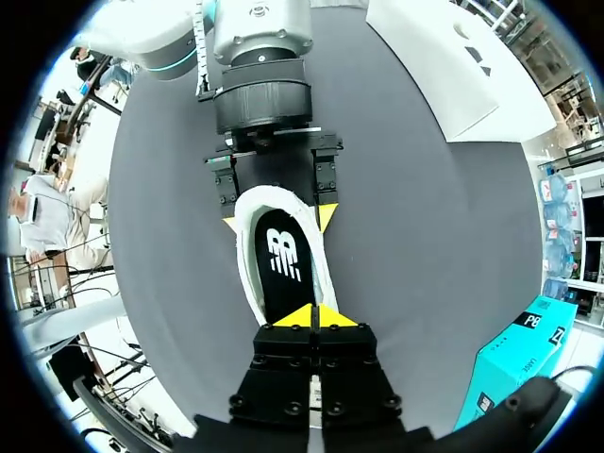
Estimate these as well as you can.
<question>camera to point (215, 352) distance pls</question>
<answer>It's roughly 0.243 m from the lens.</answer>
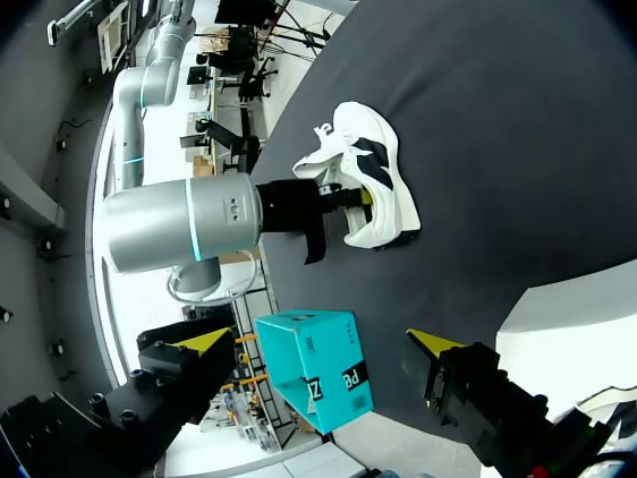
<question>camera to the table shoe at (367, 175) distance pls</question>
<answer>It's roughly 0.344 m from the lens.</answer>
